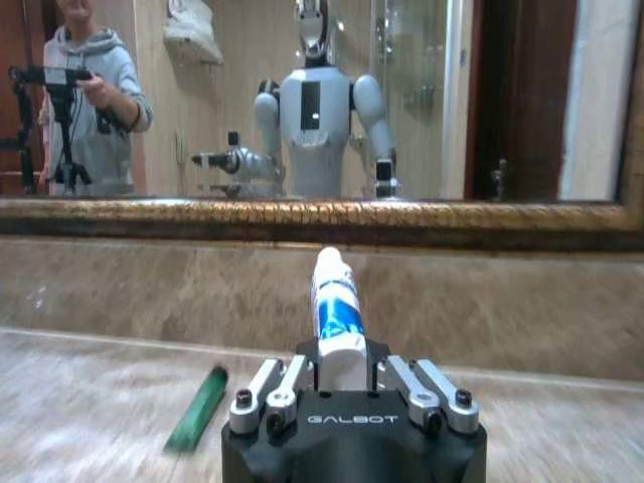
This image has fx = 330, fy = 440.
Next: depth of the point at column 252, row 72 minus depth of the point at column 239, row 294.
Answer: 231.2 centimeters behind.
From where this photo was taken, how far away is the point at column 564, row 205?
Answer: It's about 40.3 centimeters away.
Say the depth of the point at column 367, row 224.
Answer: About 44.5 centimeters from the camera.
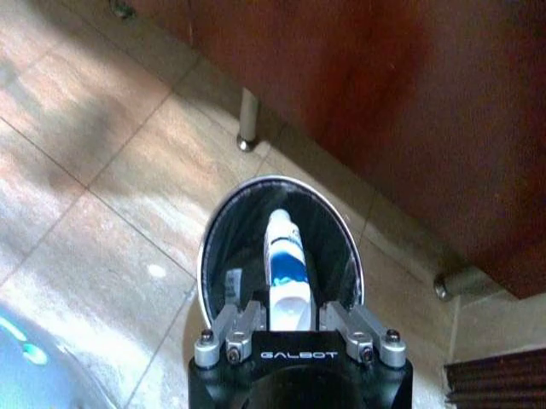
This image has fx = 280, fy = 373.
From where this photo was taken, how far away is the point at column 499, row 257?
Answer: It's about 51.9 centimeters away.
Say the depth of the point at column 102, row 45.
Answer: About 79.4 centimeters from the camera.
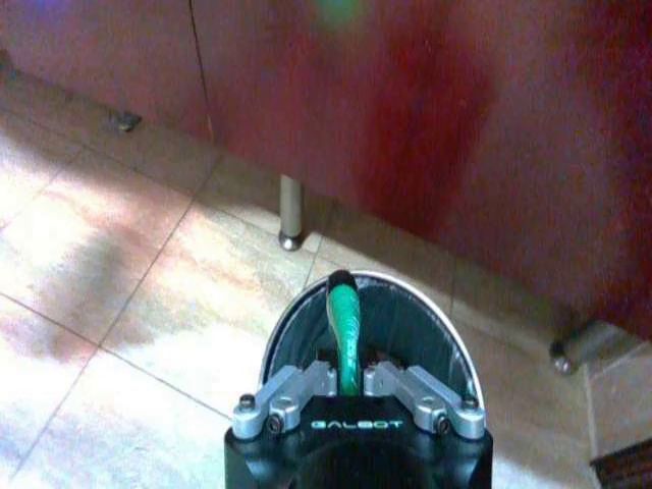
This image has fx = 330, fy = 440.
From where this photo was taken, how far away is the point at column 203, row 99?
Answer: It's about 53.0 centimeters away.
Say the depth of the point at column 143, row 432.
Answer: About 54.5 centimeters from the camera.
